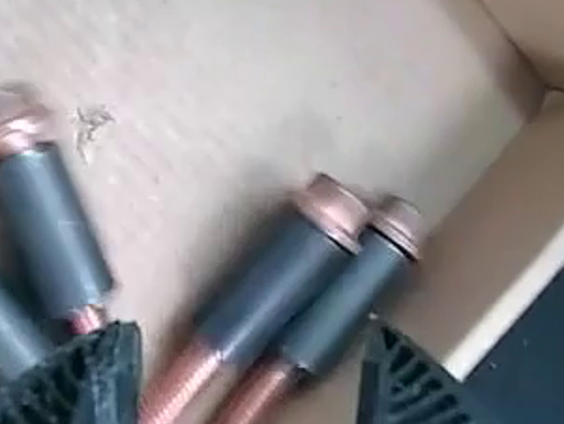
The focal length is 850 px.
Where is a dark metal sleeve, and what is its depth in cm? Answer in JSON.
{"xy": [32, 186], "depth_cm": 17.5}
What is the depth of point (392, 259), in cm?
19.4
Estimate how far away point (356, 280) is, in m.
0.193
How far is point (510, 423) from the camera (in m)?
0.240
